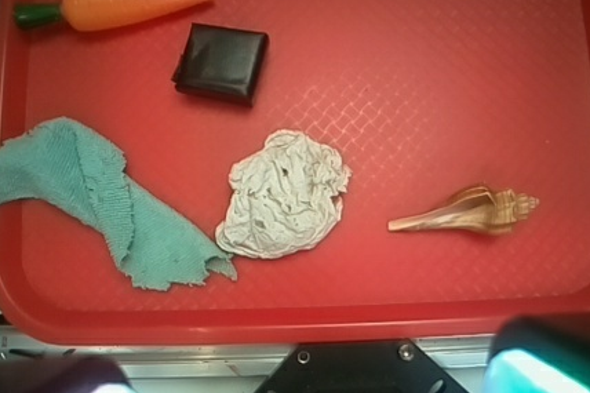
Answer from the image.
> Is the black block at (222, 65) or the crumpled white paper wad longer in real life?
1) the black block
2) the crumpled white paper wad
2
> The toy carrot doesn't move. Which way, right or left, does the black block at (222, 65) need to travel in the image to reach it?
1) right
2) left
2
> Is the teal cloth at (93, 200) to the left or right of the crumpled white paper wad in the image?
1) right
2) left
2
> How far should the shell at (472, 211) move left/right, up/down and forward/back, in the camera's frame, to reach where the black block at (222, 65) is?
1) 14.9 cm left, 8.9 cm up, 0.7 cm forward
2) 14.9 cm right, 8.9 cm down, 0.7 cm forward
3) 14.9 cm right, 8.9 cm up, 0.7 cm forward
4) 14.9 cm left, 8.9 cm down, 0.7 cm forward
1
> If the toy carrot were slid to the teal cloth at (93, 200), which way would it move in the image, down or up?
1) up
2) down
2
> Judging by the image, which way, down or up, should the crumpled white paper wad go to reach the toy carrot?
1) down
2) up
2
